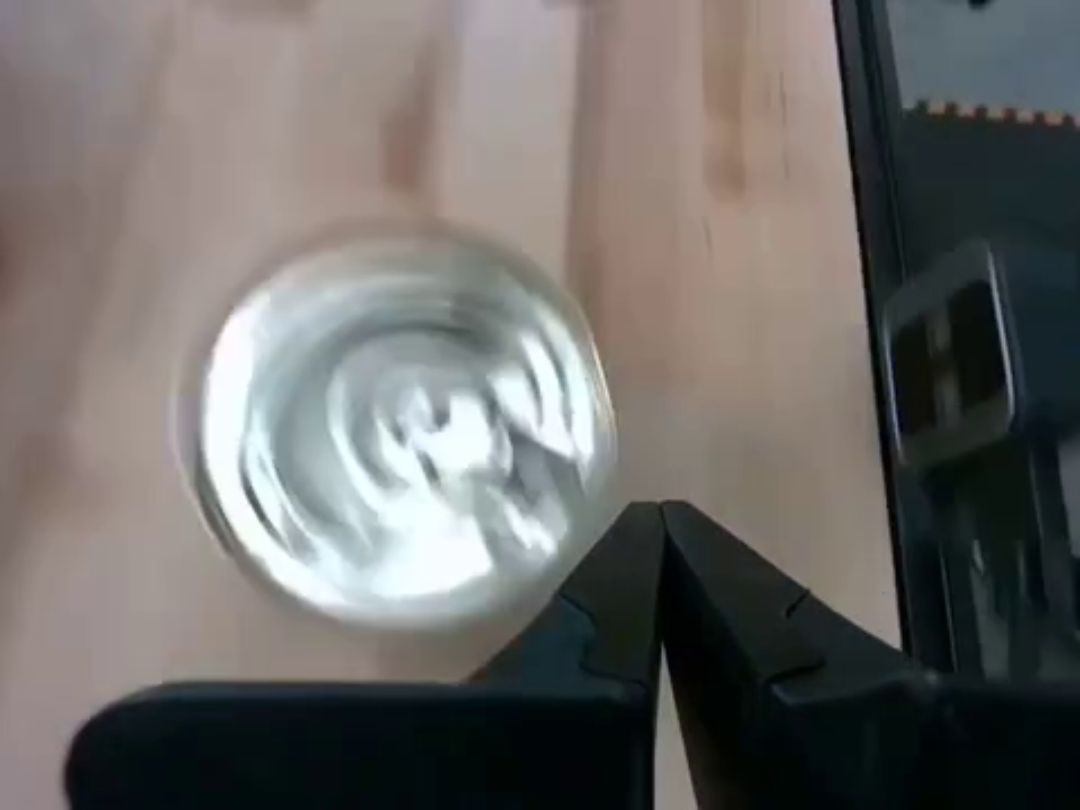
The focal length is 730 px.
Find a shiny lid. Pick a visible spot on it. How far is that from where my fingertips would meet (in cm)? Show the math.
Where the fingertips would meet: pixel (666, 538), depth ~ 11.0 cm
Shiny lid: pixel (408, 451), depth ~ 16.7 cm
Ahead = object depth - fingertip depth = 16.7 - 11.0 = 5.7 cm
Right of the fingertips ~ -5.4 cm
Down from the fingertips ~ -1.0 cm
Distance = sqrt(ahead**2 + right**2 + down**2) = sqrt(5.7**2 + (-5.4)**2 + (-1.0)**2) = 7.9 cm
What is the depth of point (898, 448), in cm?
19.6
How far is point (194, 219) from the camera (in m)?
0.203
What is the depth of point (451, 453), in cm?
16.9
